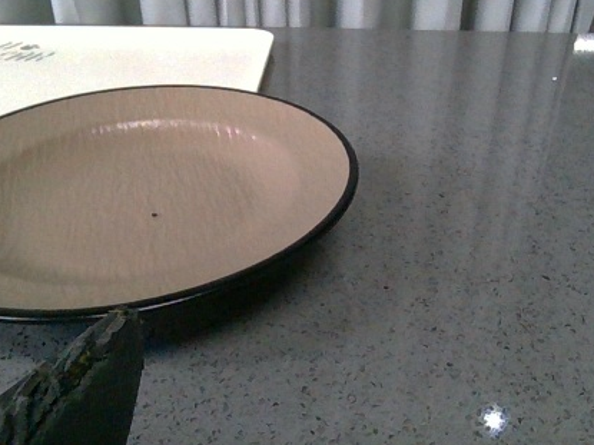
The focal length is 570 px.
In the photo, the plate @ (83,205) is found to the left of the gripper.
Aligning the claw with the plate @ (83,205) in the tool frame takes 13.2 cm left and 8.5 cm down.
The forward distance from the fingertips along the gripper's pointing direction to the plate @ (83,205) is 18.3 cm.
